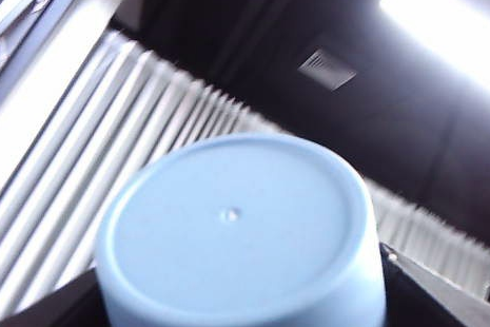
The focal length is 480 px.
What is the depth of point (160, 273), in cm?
8.8
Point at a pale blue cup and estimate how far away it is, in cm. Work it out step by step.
Pixel: (235, 227)
Opposite edges: (103, 296), (382, 268)
Apparent size = sqrt((382 - 103)**2 + (296 - 268)**2) = 280 px
Actual size ~ 5.4 cm
Depth = focal length * actual size / apparent size = 480 * 5.4 / 280 = 9.3 cm
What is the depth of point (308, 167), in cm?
10.2
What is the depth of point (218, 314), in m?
0.081
